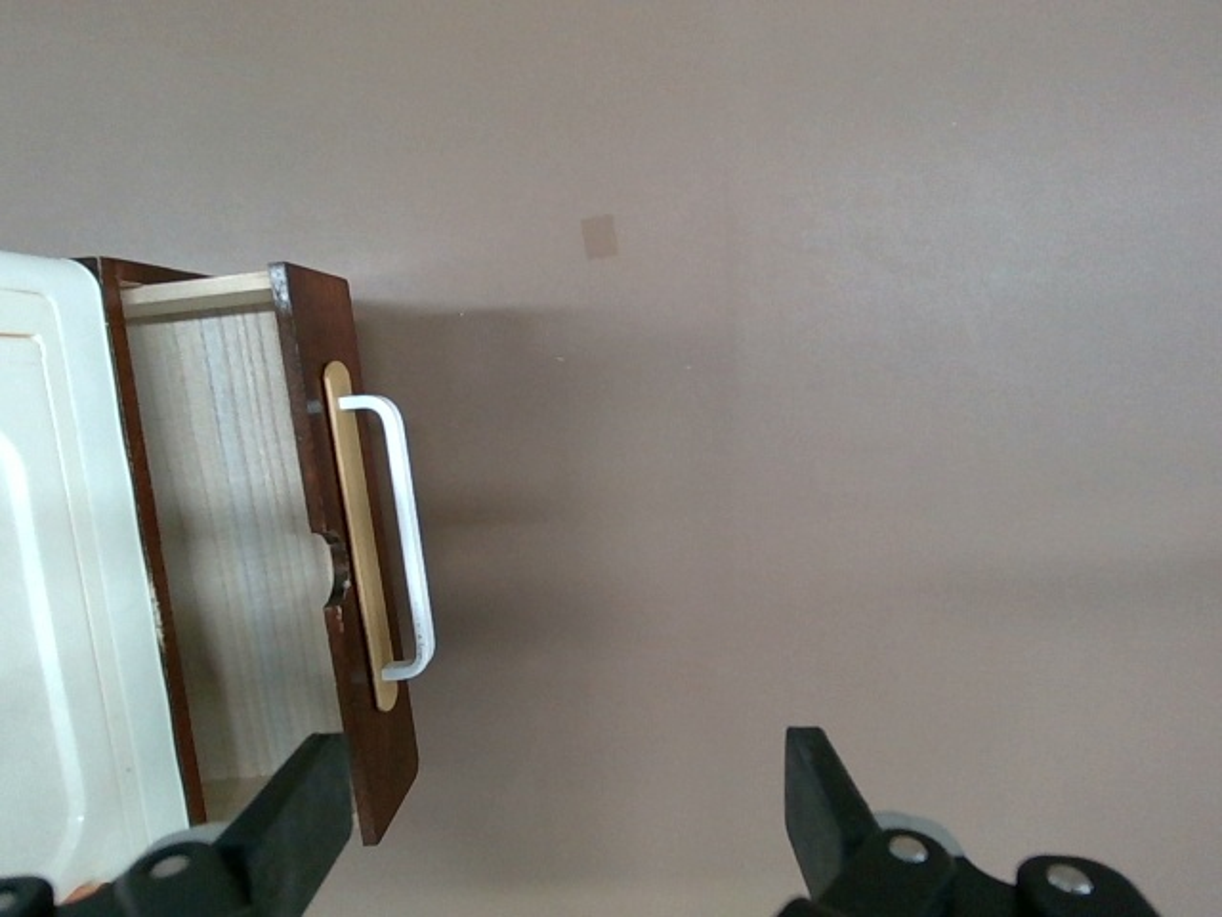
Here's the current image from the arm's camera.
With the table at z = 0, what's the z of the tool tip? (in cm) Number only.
40
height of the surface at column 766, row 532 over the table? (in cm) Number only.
0
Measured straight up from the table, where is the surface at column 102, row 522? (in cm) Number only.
23
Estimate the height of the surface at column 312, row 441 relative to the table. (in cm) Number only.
19
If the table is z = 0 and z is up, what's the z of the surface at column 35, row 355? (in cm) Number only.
24
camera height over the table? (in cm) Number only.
56
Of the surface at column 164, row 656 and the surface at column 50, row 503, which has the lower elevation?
surface at column 164, row 656
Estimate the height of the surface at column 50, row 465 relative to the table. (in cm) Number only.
25
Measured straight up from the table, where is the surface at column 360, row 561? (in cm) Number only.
17
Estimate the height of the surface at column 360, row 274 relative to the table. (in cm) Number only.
0
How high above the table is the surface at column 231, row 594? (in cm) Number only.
16
